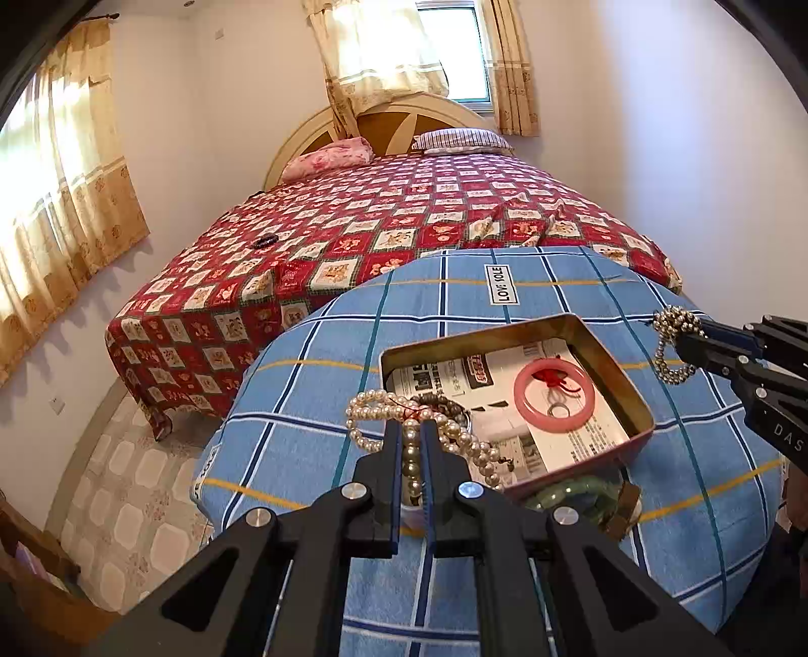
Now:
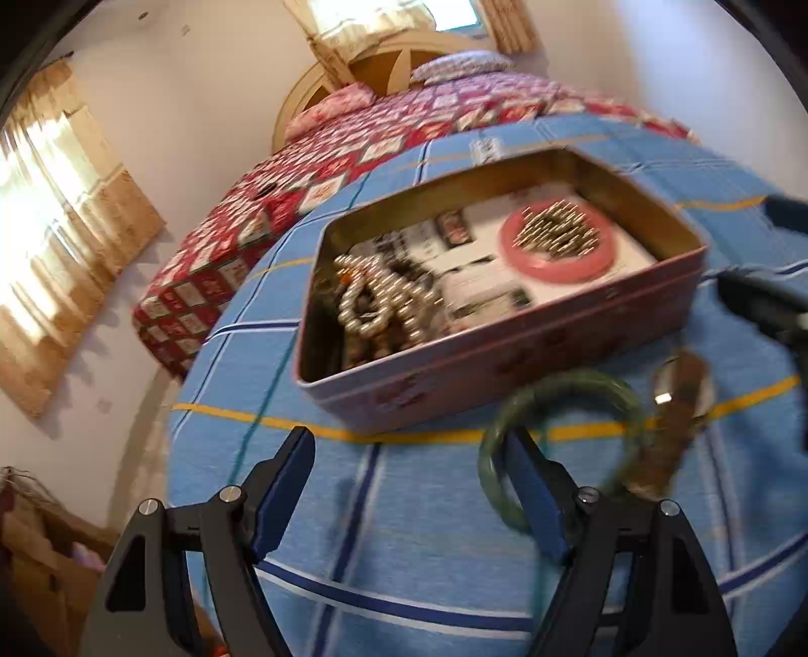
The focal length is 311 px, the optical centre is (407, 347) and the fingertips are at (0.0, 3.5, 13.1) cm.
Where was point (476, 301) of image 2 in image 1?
[495, 439]
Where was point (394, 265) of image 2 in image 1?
[432, 398]
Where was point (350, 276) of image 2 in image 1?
[411, 414]
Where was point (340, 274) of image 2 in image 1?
[399, 410]
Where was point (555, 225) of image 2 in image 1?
[556, 386]
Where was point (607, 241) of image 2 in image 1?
[589, 399]
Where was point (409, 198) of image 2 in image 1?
[449, 342]
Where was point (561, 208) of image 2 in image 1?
[561, 372]
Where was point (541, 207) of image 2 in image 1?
[545, 364]
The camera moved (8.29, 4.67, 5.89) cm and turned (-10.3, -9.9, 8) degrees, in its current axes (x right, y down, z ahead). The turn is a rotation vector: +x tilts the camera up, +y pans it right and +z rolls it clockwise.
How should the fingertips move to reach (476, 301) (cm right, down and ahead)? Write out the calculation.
Match in image 1: (495, 439)
Lens distortion: too large to triangulate
Depth by eye ≈ 17.8 cm
Right of the camera ≈ 4.1 cm
Down from the camera ≈ -2.7 cm
Offset = (right, down, depth) - fingertips = (4.1, -2.7, 17.8) - (0.0, 3.5, 13.1) = (4.1, -6.2, 4.7) cm
Between the fingers? no
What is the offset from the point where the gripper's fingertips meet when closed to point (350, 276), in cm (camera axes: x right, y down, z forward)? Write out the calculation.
Match in image 1: (411, 414)
Lens distortion: small
Corrected for the turn = (411, 414) rotated by (10.3, 9.9, -8) degrees = (470, 353)
Disparity in x = 470 - 350 = 120 px
Pixels from centre = 470 - 407 = 63 px
Depth = (focal length · move right - pixels from centre · move ahead) / disparity = (311 · 8.29 - 63 · 5.89) / 120 = (2578.19 - 371.07) / 120 = 2207.12 / 120 = 18.4 cm
Right of the camera ≈ -3.4 cm
Down from the camera ≈ -4.4 cm
Offset = (right, down, depth) - fingertips = (-3.4, -4.4, 18.4) - (0.0, 3.5, 13.1) = (-3.4, -7.9, 5.3) cm
Between the fingers? no
